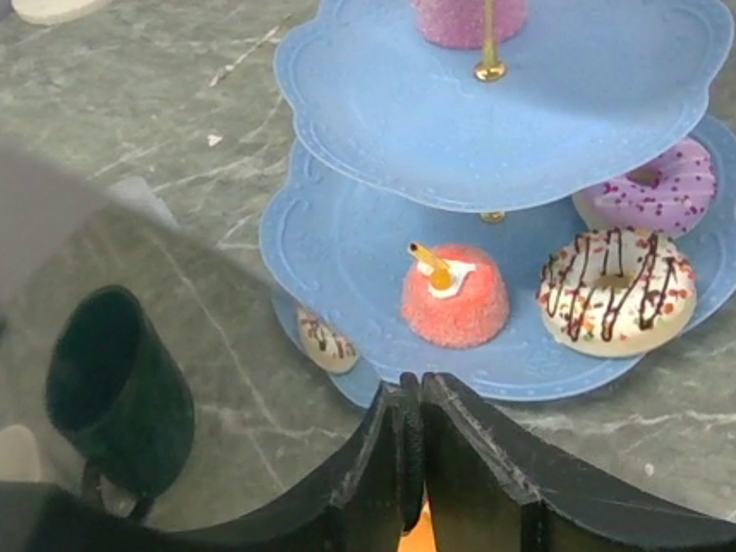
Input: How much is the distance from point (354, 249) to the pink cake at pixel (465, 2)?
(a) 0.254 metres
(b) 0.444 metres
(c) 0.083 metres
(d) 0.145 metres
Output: d
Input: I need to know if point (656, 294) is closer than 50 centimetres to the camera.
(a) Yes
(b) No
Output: a
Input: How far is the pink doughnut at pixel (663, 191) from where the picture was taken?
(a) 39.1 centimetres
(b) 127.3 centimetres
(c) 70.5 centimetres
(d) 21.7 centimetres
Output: a
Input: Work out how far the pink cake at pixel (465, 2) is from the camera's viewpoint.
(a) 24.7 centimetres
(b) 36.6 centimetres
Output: b
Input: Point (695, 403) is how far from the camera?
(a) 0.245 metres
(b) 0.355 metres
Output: b
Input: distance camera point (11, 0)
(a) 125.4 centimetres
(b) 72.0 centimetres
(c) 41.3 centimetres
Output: b
